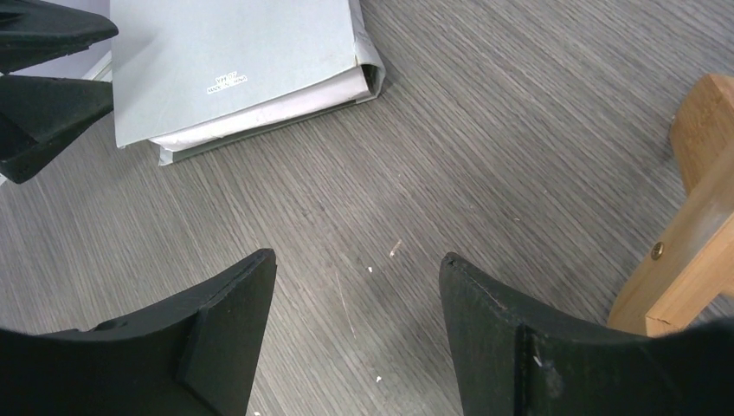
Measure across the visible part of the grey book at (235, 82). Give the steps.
Physical span ≈ 16.6 cm
Opposite edges: (112, 82), (382, 82)
Apparent span = 382 − 112 = 270 px
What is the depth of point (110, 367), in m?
0.053
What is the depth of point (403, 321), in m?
0.193
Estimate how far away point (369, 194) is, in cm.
21.1
